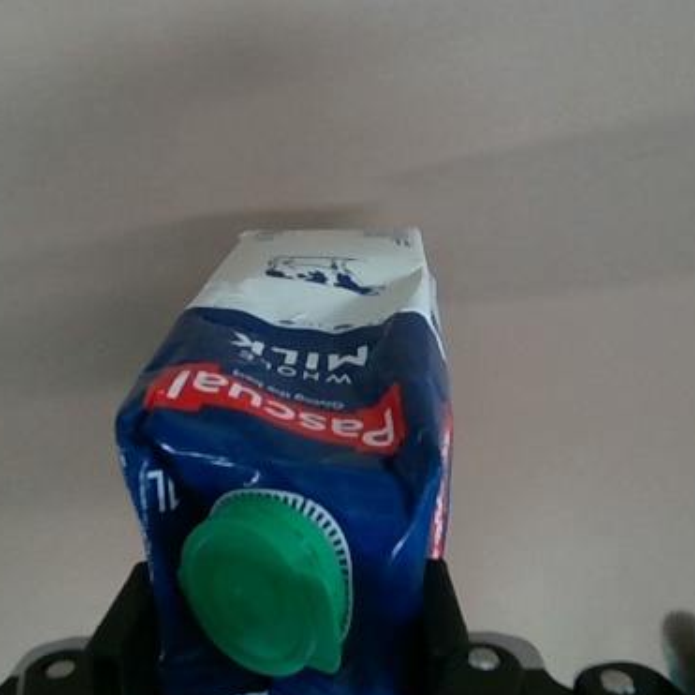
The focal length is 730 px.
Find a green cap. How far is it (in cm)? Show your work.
Location: (265, 587)
Opposite edges: (199, 527), (340, 652)
Span in the image = √((340 - 199)² + (652 - 527)²) = 188 px
Actual span ≈ 3.2 cm
Depth = focal length × actual span / span in the image = 730 × 3.2 / 188 = 12.4 cm
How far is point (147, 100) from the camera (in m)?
0.359
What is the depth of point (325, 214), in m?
0.383
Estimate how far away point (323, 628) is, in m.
0.121
